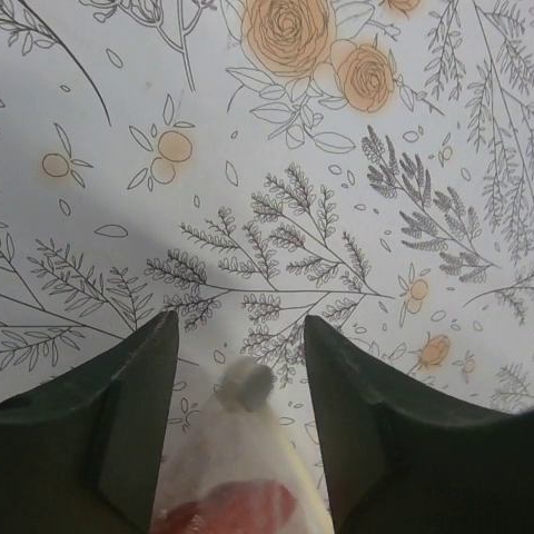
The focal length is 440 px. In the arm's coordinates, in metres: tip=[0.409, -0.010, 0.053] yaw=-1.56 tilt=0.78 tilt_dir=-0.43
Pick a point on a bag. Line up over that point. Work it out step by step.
Bag: pixel (236, 478)
Going straight down, the gripper lands at: (209, 300)
Gap right in the picture ≈ 0.012 m
Gap up in the picture ≈ -0.084 m
Picture right, in the arm's axes = (cos(yaw), sin(yaw)) = (cos(-1.56), sin(-1.56)) = (0.011, -1.000)
Picture up, in the arm's axes = (-sin(yaw), cos(yaw)) = (1.000, 0.011)
Move = gap right × picture right + gap up × picture up = 0.012 × (0.011, -1.000) + (-0.084) × (1.000, 0.011) = (-0.084, -0.013) m
New position = tip + move = (0.409, -0.010) + (-0.084, -0.013) = (0.325, -0.023) m
Length of the move = √((-0.084)² + (-0.013)²) = 0.085 m
Lined up before moving (within 0.02 m)? 0.085 ≥ 0.02, so no
